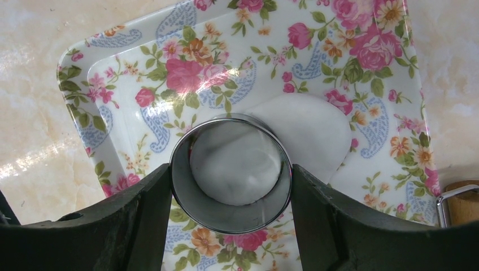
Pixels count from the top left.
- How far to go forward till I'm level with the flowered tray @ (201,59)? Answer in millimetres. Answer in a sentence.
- It's 61 mm.
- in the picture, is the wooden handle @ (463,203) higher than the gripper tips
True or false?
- False.
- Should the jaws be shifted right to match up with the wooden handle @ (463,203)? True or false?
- true
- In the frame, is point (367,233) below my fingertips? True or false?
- True.
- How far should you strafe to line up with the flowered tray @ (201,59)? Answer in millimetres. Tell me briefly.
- Best guess: 21 mm to the left.
